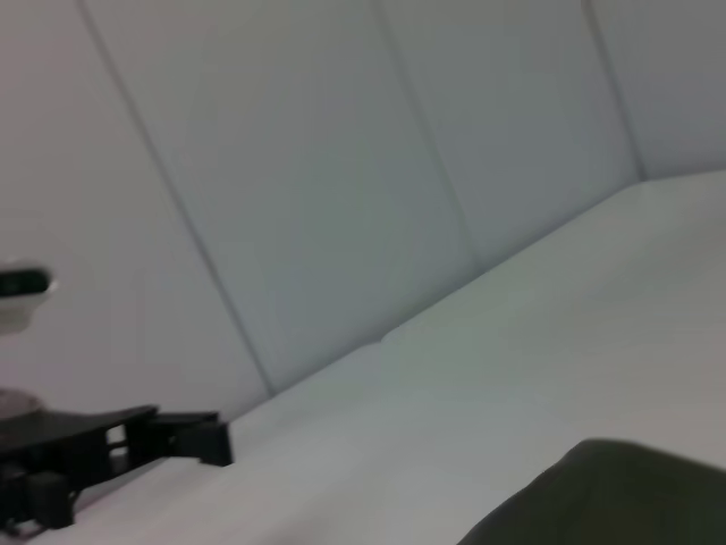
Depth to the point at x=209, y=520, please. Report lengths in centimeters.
63.4cm.

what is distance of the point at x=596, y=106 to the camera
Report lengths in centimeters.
114.0cm.

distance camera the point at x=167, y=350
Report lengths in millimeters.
842mm.

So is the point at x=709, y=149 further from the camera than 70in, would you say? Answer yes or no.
No.

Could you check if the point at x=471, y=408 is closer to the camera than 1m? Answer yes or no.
Yes.

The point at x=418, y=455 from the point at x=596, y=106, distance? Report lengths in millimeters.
774mm.

